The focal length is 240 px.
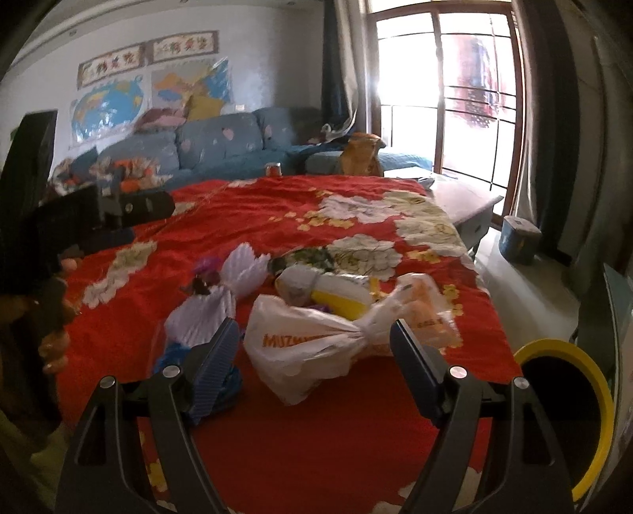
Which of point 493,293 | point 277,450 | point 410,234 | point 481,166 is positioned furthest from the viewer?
point 481,166

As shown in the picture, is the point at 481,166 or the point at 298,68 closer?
the point at 481,166

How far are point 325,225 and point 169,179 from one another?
1.79 meters

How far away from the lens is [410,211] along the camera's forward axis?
457 mm

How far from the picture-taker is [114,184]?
140.6 cm

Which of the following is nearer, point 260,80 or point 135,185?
point 135,185

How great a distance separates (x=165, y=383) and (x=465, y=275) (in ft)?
1.06

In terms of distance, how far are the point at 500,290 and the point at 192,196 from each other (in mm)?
1498

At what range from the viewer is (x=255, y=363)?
0.15 meters

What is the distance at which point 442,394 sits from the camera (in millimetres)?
66

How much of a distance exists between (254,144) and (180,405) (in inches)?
111.02

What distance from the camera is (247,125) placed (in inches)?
93.13

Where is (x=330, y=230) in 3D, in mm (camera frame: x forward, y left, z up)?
(394, -26, 49)

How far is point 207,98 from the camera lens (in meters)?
2.16

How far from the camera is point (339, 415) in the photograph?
0.493 feet

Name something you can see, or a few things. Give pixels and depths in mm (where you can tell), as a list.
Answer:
- blue sofa (222, 146): 2237 mm
- red floral cloth (317, 435): 137 mm
- yellow-rimmed bin (586, 395)
- trash (317, 336): 161 mm

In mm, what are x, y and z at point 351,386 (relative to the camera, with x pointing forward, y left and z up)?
(170, -29, -99)

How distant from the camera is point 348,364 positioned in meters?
0.16
